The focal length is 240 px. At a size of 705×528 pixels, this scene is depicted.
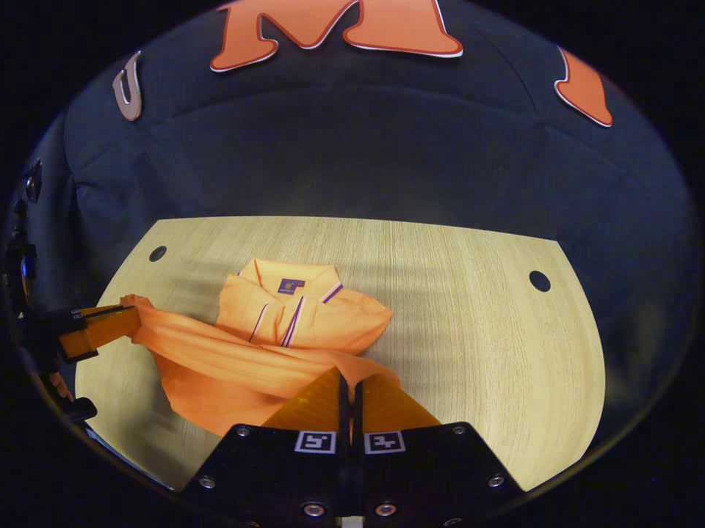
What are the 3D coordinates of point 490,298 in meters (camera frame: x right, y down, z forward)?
(0.213, 0.058, 0.316)

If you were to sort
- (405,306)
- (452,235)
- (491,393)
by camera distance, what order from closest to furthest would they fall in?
(491,393) < (405,306) < (452,235)

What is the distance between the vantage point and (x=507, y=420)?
0.176m

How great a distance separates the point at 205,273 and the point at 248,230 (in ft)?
0.440

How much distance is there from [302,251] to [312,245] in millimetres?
23

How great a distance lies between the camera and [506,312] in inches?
11.59

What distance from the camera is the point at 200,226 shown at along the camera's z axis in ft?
1.511

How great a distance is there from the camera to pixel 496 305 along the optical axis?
30.5cm

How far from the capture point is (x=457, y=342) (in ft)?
0.886

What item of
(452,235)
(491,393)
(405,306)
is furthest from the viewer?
(452,235)

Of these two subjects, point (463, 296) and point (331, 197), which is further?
point (331, 197)

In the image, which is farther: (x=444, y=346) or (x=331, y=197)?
(x=331, y=197)

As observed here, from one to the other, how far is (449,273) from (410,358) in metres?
0.171

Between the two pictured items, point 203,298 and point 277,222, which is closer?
point 203,298

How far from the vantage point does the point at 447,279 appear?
0.345m

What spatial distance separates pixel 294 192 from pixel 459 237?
0.332m

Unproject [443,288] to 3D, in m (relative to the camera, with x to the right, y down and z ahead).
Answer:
(0.137, 0.041, 0.333)

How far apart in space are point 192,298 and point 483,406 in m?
0.458

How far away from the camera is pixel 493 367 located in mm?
236

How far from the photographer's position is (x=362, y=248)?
1.302 feet

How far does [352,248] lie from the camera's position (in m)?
0.396

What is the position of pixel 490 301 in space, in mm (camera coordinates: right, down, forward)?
(212, 63, 312)

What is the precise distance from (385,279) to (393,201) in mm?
180
